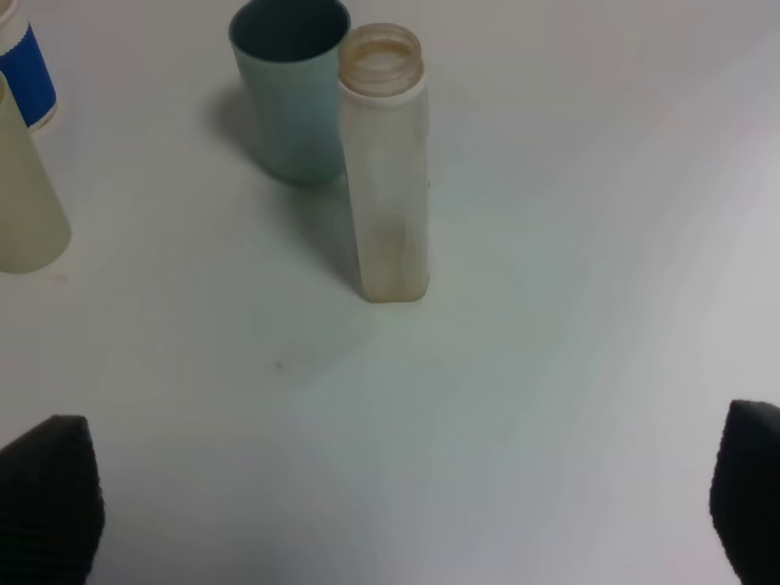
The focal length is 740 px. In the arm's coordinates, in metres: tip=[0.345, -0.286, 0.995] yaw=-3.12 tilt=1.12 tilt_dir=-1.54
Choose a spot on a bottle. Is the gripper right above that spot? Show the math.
Bottle: at (390, 183)
Going straight down, the gripper lands: below the picture
Offset right in the picture ≈ 0.000 m
Offset up in the picture ≈ 0.205 m
Picture right, in the arm's axes = (cos(yaw), sin(yaw)) = (cos(-3.12), sin(-3.12)) = (-1.000, -0.022)
Picture up, in the arm's axes = (-sin(yaw), cos(yaw)) = (0.022, -1.000)
Move = offset right * picture right + offset up * picture up = 0.000 * (-1.000, -0.022) + 0.205 * (0.022, -1.000) = (0.005, -0.205) m
Target = tip + move = (0.345, -0.286) + (0.005, -0.205) = (0.350, -0.491) m
Distance to move = sqrt(0.005^2 + (-0.205)^2) = 0.205 m
Lined up (within 0.02 m)? 0.205 >= 0.02, so no
